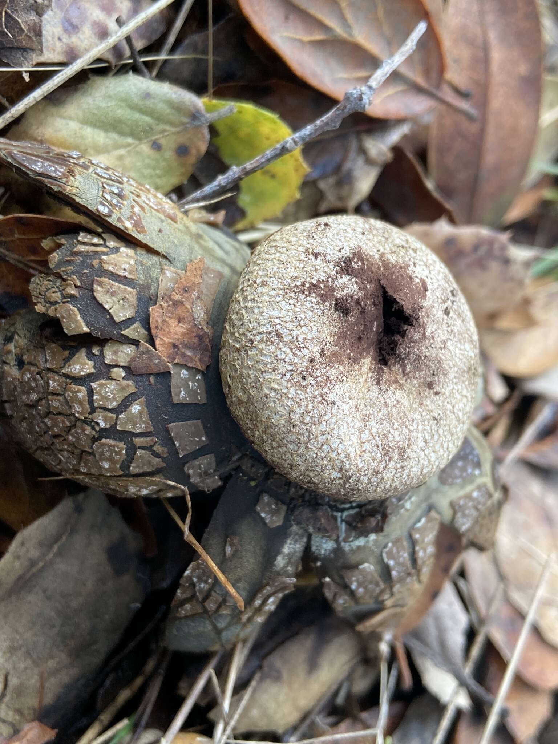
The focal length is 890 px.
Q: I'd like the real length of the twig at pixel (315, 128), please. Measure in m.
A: ~0.046 m
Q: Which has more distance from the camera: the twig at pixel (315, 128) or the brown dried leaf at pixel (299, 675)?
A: the brown dried leaf
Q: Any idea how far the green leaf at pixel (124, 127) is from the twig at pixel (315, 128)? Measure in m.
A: ~0.029 m
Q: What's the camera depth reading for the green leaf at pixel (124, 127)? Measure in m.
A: ~0.137 m
